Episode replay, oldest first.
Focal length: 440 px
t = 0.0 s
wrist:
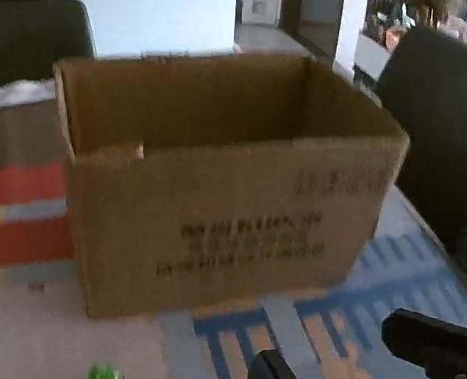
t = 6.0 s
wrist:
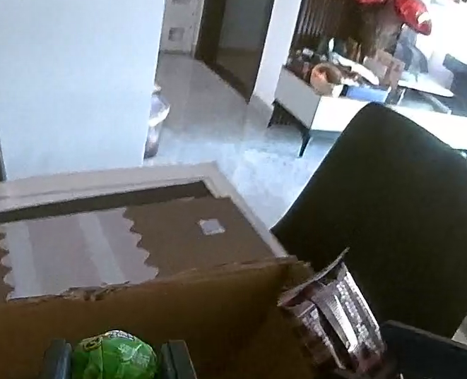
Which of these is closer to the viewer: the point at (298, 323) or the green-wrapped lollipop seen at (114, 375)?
The green-wrapped lollipop seen at (114, 375) is the nearer one.
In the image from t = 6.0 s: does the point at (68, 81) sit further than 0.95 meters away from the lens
Yes
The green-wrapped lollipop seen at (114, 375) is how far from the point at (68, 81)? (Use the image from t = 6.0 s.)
Estimated: 1.266 meters.
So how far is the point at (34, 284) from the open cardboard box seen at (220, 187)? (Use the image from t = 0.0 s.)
Around 0.185 meters.
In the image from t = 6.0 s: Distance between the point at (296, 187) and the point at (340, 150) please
About 1.399 meters.
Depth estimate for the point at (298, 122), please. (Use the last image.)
2.488 meters.
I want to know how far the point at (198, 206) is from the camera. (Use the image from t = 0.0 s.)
0.259 meters or so.
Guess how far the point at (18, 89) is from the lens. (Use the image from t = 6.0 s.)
It's 1.145 meters away.
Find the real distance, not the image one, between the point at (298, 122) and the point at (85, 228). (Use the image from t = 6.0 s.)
2.127 meters
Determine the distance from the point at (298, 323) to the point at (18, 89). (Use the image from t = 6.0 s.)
Close to 1.244 meters.
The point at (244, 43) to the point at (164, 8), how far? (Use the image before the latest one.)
Around 1.878 meters, point to point.
